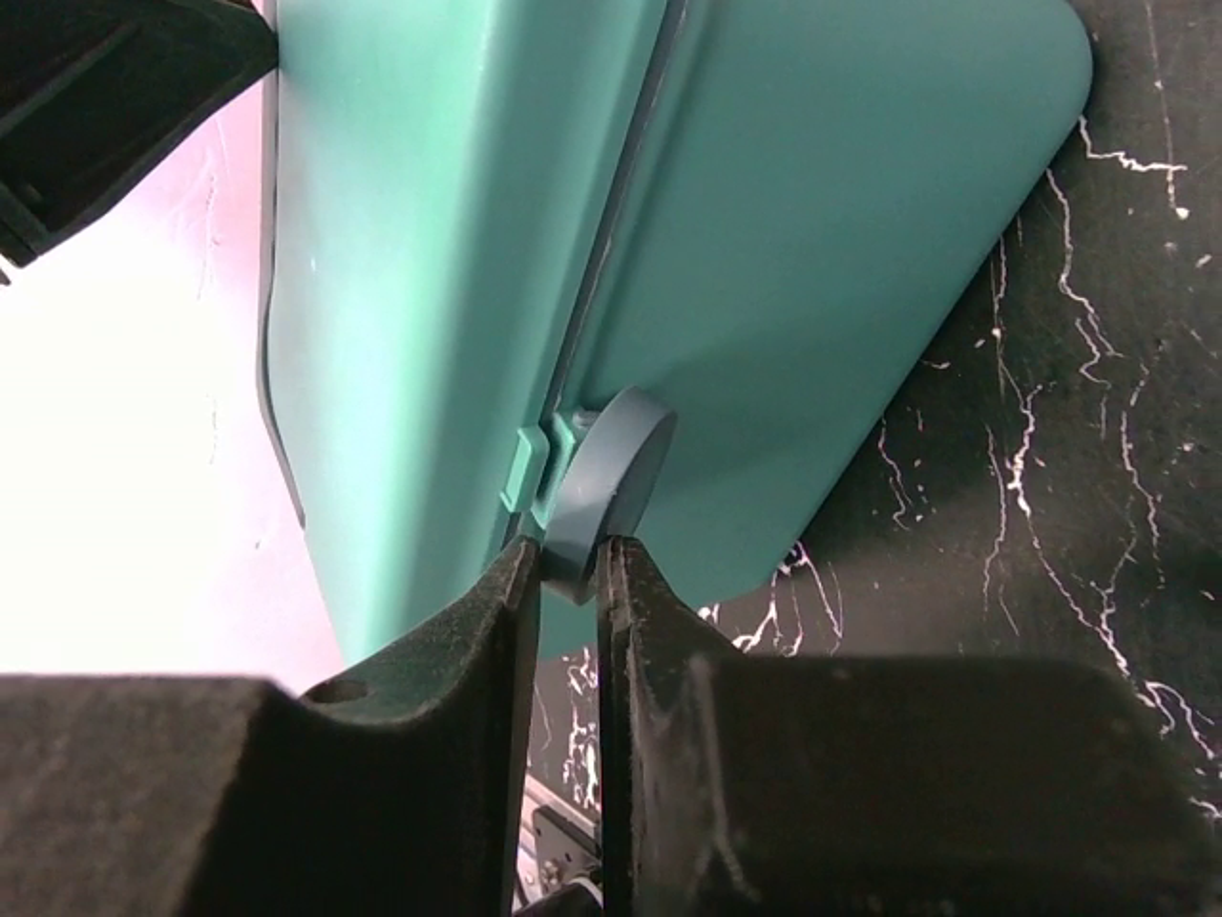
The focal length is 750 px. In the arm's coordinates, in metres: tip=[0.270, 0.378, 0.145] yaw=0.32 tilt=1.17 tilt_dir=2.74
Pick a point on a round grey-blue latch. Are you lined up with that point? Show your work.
Round grey-blue latch: pixel (611, 478)
Spot straight below the gripper: (964, 475)
Gap right in the picture ≈ 0.009 m (as if seen from straight overhead; perspective puts the point's pixel left of the landing spot)
Gap up in the picture ≈ 0.016 m
Picture right, in the arm's axes = (cos(yaw), sin(yaw)) = (cos(0.32), sin(0.32)) = (0.949, 0.315)
Picture up, in the arm's axes = (-sin(yaw), cos(yaw)) = (-0.315, 0.949)
Move = gap right * picture right + gap up * picture up = 0.009 * (0.949, 0.315) + 0.016 * (-0.315, 0.949) = (0.004, 0.018) m
Target = tip + move = (0.270, 0.378) + (0.004, 0.018) = (0.274, 0.396) m
Distance to move = sqrt(0.004^2 + 0.018^2) = 0.018 m
Lined up (within 0.02 m)? 0.018 < 0.02, so yes
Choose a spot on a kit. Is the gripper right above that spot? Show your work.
Kit: pixel (440, 249)
Spot straight below the gripper: (964, 475)
Gap right in the picture ≈ 0.000 m
Gap up in the picture ≈ 0.057 m
Picture right, in the arm's axes = (cos(yaw), sin(yaw)) = (cos(0.32), sin(0.32)) = (0.949, 0.315)
Picture up, in the arm's axes = (-sin(yaw), cos(yaw)) = (-0.315, 0.949)
Move = gap right * picture right + gap up * picture up = 0.000 * (0.949, 0.315) + 0.057 * (-0.315, 0.949) = (-0.018, 0.054) m
Target = tip + move = (0.270, 0.378) + (-0.018, 0.054) = (0.252, 0.432) m
Distance to move = sqrt((-0.018)^2 + 0.054^2) = 0.057 m
Lined up (within 0.02 m)? 0.057 >= 0.02, so no
